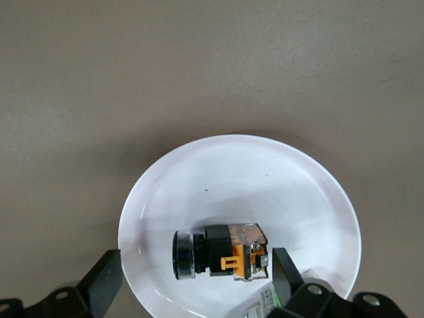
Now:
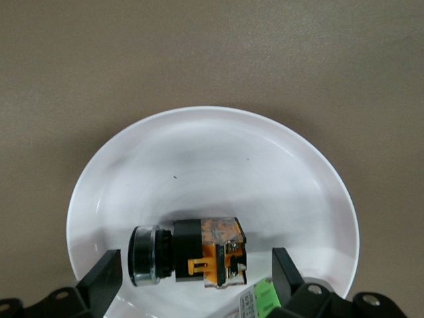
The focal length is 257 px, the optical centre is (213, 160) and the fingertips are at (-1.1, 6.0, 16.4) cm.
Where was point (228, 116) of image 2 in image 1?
[251, 142]
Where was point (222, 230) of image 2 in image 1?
[247, 233]
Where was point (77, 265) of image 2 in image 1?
[125, 263]
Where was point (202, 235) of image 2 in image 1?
[231, 237]
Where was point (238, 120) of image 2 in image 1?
[259, 145]
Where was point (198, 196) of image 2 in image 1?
[225, 205]
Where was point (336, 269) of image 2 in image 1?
[343, 266]
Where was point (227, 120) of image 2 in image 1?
[250, 145]
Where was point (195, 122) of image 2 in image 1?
[223, 146]
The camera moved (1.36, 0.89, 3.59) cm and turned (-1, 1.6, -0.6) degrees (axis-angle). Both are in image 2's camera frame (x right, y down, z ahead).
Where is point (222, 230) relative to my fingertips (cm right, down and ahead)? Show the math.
Same point in image 1: (247, 233)
Lens distortion: small
With the camera's turn undone = (247, 233) rotated by (1, -1.6, 0.6) degrees = (239, 228)
Disparity in x = 239 - 222 = 17 px
Pixels from centre = 239 - 213 = 26 px
Depth = (focal length × move right - pixels from centre × move ahead) / disparity = (257 × 1.36 - 26 × 3.59) / 17 = (349.52 - 93.34) / 17 = 256.18 / 17 = 15.1 cm
Right of the camera = (x - centre x) × depth / focal length = (222 - 213) × 15.1 / 257 = 0.5 cm
Down from the camera = (y - centre y) × depth / focal length = (230 - 160) × 15.1 / 257 = 4.1 cm
From the fingertips = (right, down, depth) - fingertips = (0.5, 4.1, 15.1) - (-1.1, 6.0, 16.4) = (1.6, -1.9, -1.3) cm
Between the fingers? no
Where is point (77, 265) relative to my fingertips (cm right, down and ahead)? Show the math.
Same point in image 1: (125, 263)
Lens distortion: small
With the camera's turn undone = (125, 263) rotated by (1, -1.6, 0.6) degrees = (116, 258)
Disparity in x = 116 - 77 = 39 px
Pixels from centre = 116 - 213 = -97 px
Depth = (focal length × move right - pixels from centre × move ahead) / disparity = (257 × 1.36 - (-97) × 3.59) / 39 = (349.52 - (-348.23)) / 39 = 697.75 / 39 = 17.9 cm
Right of the camera ≈ -9.6 cm
Down from the camera ≈ 7.4 cm
From the fingertips = (right, down, depth) - fingertips = (-9.6, 7.4, 17.9) - (-1.1, 6.0, 16.4) = (-8.5, 1.4, 1.5) cm
Between the fingers? no
